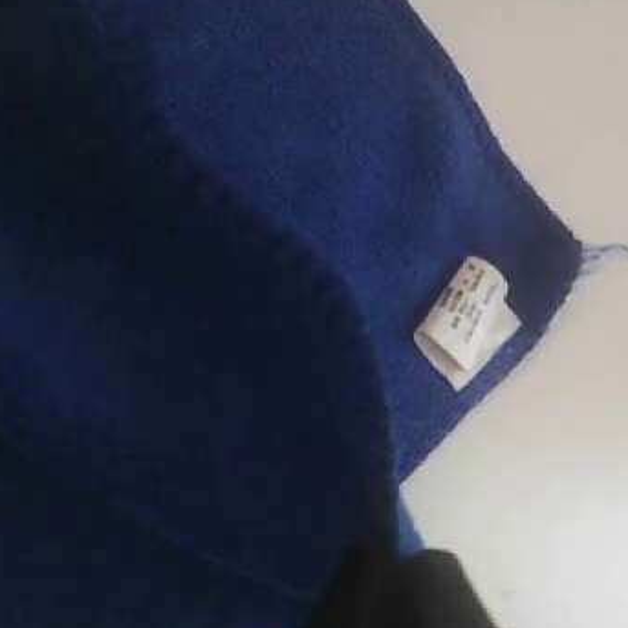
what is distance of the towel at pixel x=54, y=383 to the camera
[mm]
Somewhere near 150 mm.
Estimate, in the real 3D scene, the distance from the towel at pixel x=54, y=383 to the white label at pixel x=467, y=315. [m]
roughly 0.089 m
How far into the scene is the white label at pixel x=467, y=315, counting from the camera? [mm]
I'd say 200 mm.
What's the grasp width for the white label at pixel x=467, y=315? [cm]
roughly 1.9 cm
